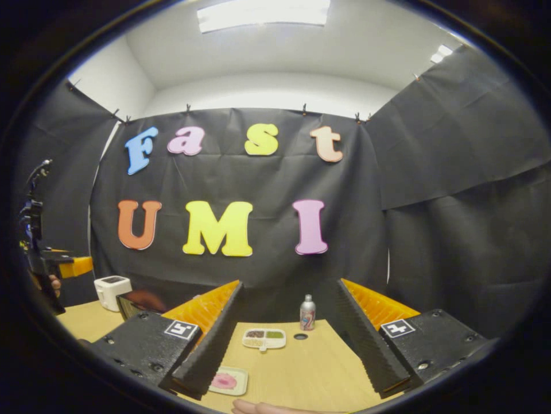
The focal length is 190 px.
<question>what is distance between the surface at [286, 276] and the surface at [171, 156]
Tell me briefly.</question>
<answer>The surface at [171, 156] lies at a distance from the surface at [286, 276] of about 39.3 in.</answer>
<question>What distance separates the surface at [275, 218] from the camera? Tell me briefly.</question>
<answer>From the viewpoint of this photo, the surface at [275, 218] is 36.7 in away.</answer>
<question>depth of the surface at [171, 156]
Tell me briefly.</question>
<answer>The distance from the camera to the surface at [171, 156] is 36.8 in.</answer>
